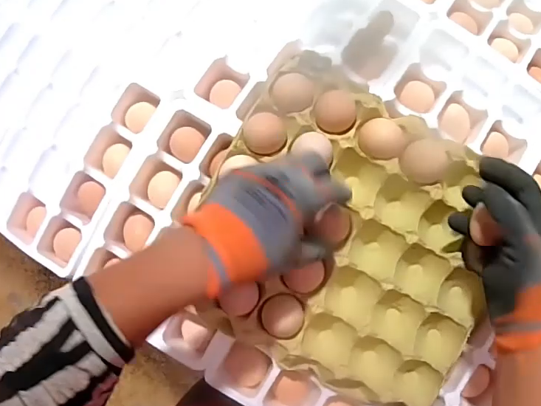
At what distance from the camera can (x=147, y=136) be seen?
1.622 feet

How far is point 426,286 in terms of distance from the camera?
1.396 ft

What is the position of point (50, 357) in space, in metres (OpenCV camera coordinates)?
(-0.148, 0.092, 0.260)

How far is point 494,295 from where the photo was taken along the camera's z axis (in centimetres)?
32.4

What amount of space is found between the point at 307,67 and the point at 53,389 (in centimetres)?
36.0

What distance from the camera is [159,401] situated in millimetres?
1258

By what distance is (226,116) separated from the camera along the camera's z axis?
0.486 meters

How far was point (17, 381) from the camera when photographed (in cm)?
24.7

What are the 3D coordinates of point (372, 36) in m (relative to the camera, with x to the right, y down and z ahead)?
(0.107, -0.191, 0.481)

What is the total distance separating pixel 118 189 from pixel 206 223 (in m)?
0.212

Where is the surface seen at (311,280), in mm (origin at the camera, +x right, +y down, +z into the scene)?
(40, 75, 430)

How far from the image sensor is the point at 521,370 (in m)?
0.297

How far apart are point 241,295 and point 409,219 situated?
177 millimetres

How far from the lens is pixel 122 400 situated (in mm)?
1303

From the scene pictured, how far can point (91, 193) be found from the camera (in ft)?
1.648
